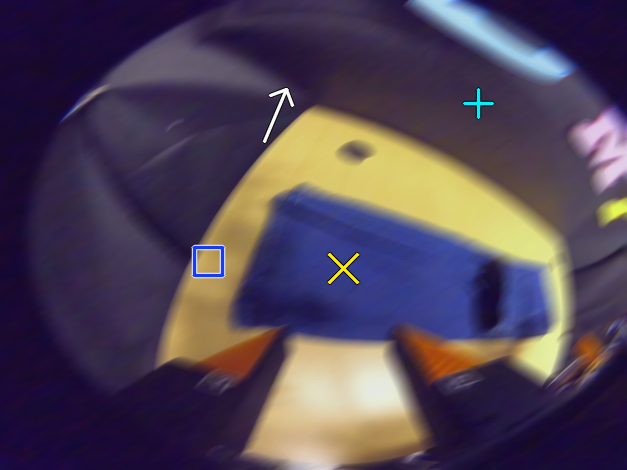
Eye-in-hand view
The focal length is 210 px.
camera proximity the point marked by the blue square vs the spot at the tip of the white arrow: point marked by the blue square
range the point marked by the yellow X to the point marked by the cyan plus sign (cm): 38.5
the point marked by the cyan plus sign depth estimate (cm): 20.0
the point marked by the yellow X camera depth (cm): 23.9
